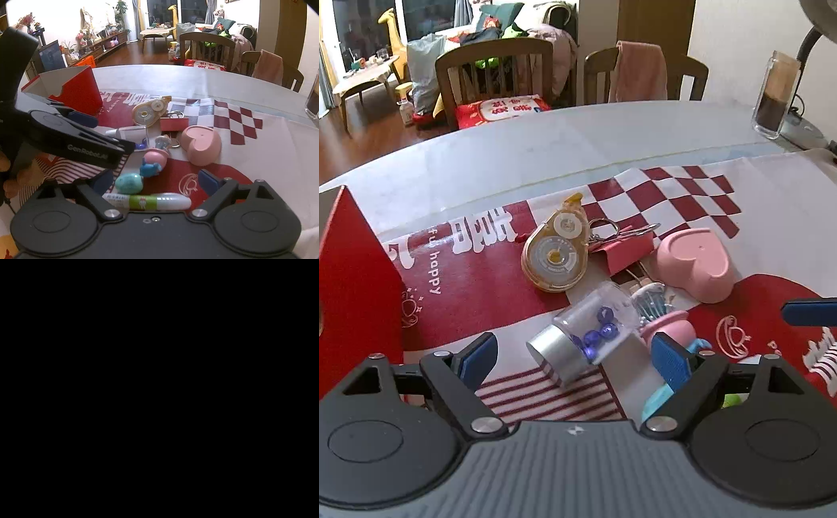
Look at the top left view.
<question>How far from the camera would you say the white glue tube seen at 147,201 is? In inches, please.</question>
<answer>About 6.6 in</answer>
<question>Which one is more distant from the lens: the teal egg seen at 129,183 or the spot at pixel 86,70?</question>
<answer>The spot at pixel 86,70</answer>
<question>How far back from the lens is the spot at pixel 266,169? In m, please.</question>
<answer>About 0.191 m</answer>
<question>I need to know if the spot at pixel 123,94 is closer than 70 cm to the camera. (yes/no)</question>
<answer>Yes</answer>
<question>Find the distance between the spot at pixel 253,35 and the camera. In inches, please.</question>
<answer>About 46.5 in</answer>
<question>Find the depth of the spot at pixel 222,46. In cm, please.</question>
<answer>About 124.9 cm</answer>
